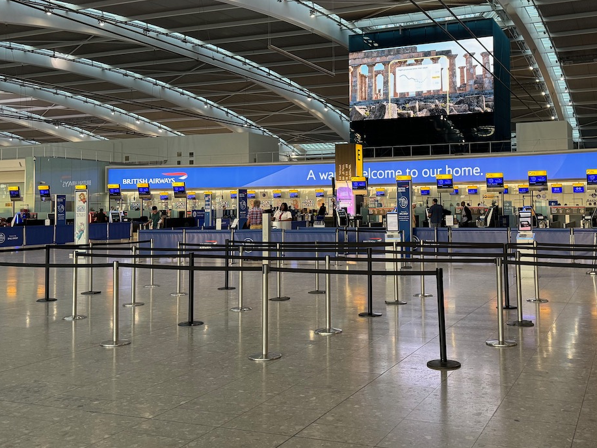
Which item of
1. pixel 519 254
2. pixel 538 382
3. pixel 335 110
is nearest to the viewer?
pixel 538 382

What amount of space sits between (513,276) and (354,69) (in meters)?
19.3

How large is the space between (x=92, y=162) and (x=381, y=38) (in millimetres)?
16936

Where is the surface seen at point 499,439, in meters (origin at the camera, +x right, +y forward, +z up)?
(1.25, 4.34, -1.33)

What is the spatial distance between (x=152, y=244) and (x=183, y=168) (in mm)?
18631

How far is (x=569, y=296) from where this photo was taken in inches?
423

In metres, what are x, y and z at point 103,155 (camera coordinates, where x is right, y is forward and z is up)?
(-10.69, 39.08, 3.81)

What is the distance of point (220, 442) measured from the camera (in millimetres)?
4447

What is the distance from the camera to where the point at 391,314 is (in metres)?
9.38

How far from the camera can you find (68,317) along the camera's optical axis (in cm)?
952

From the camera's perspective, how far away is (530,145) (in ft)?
91.9

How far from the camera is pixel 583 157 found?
87.7ft

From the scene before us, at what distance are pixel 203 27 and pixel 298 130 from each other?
25.5 metres

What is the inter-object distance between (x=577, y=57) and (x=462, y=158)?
8651 millimetres

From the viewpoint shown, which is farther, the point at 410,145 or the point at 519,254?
the point at 410,145

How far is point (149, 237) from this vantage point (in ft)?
76.0

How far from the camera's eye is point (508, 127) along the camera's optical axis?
99.2ft

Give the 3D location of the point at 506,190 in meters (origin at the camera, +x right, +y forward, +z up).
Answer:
(8.53, 27.97, 1.35)

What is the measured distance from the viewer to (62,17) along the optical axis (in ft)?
91.1

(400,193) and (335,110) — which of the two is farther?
(335,110)

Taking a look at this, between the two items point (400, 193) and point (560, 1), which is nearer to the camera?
point (400, 193)

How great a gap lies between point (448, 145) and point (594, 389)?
25046 mm

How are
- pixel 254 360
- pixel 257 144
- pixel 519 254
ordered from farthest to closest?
pixel 257 144
pixel 519 254
pixel 254 360
